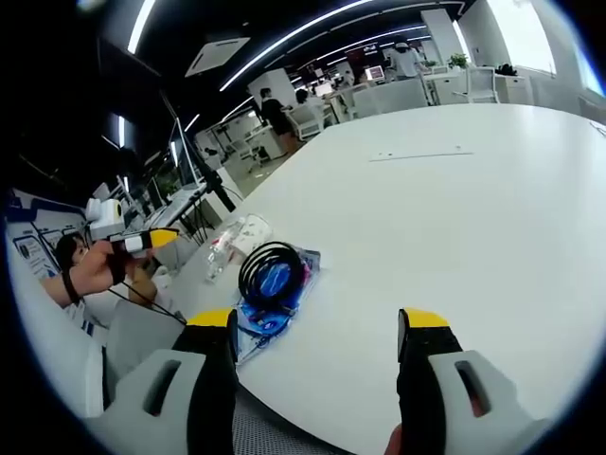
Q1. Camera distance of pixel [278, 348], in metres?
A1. Somewhere near 0.219 metres.

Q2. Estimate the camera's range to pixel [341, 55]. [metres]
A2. I'd say 3.755 metres.

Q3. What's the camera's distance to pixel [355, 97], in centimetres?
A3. Looks like 105.0 centimetres.

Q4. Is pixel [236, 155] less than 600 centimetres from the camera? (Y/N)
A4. Y

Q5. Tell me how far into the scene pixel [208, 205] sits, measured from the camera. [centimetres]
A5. I'd say 168.7 centimetres.

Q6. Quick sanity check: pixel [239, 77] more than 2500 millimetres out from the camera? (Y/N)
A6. Y

